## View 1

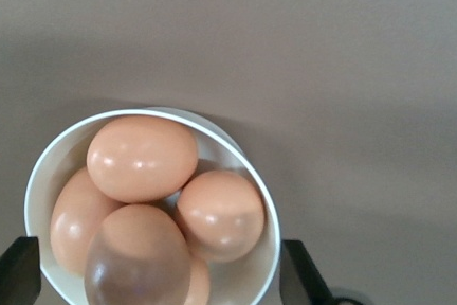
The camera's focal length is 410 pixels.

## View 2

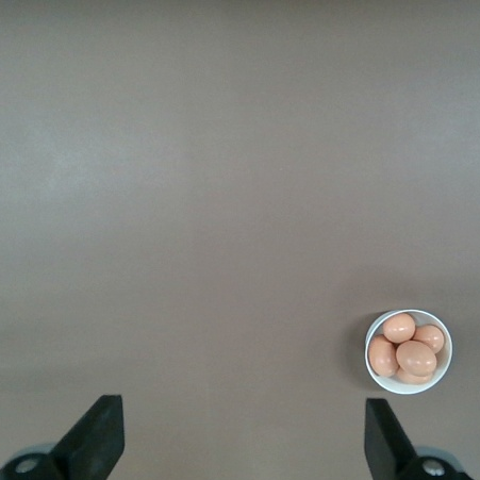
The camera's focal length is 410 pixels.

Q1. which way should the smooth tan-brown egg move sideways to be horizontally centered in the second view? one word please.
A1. Left

